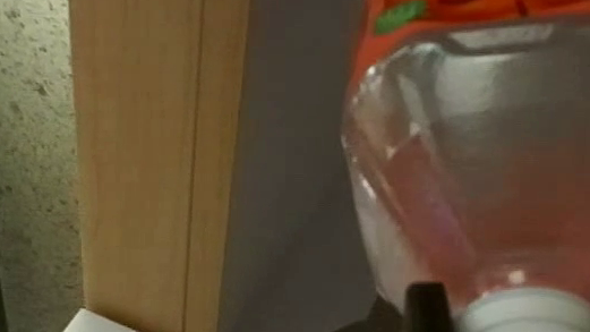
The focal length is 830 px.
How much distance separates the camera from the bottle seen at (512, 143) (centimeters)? About 17.5 centimeters
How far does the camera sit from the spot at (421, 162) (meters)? About 0.181 meters
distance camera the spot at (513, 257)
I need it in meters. About 0.166 meters
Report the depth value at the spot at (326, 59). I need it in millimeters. About 383 millimeters
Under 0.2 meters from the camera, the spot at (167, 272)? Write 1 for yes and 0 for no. 0
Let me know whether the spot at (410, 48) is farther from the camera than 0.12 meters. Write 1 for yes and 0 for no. 1
